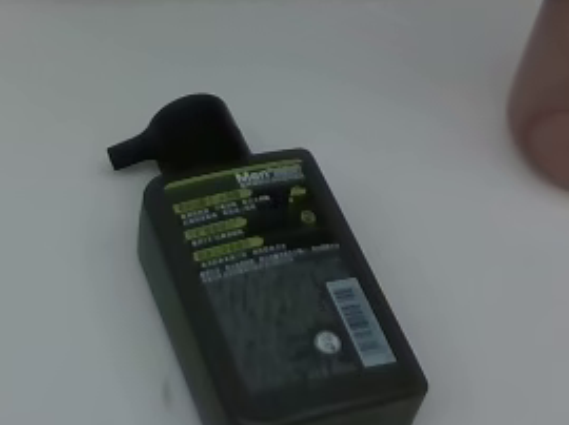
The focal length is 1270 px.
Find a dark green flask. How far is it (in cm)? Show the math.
Location: (272, 308)
Endpoints: (164, 319), (357, 242)
Apparent size = sqrt((357 - 164)^2 + (319 - 242)^2) = 208 px
Actual size: about 6.7 cm
Distance = focal length * actual size / apparent size = 1270 * 6.7 / 208 = 40.9 cm
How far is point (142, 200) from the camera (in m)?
0.424
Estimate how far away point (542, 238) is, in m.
0.469
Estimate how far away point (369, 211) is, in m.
0.472
